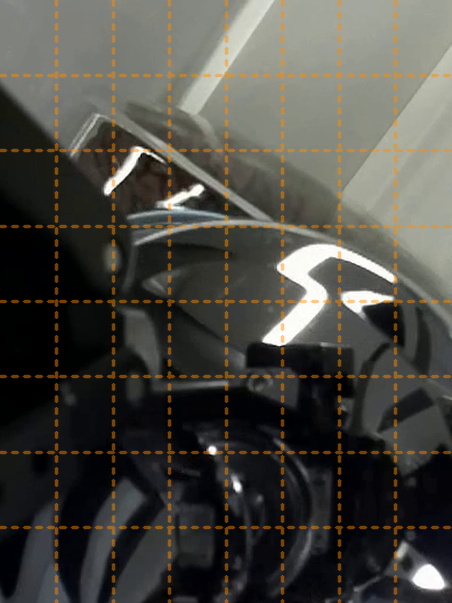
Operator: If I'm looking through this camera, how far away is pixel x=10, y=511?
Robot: approximately 91 millimeters
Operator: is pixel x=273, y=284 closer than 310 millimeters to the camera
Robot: yes
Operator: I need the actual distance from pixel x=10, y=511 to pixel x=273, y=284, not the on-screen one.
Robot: approximately 95 millimeters
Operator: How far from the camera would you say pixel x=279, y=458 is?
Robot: approximately 157 millimeters
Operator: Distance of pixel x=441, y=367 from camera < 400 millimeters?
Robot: yes
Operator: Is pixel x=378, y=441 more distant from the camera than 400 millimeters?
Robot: no
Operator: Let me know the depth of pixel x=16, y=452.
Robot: approximately 92 millimeters
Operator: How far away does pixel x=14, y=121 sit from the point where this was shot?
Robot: approximately 101 millimeters
